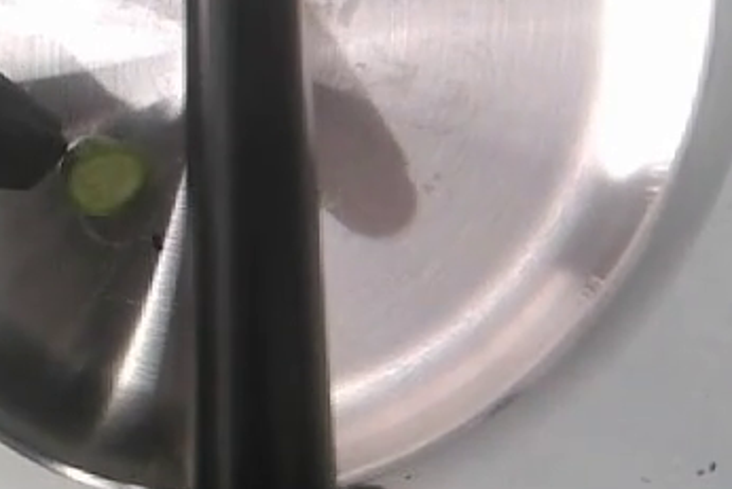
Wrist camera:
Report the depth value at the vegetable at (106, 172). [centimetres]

Around 30.6 centimetres.

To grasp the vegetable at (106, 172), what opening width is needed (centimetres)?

Around 2.4 centimetres.

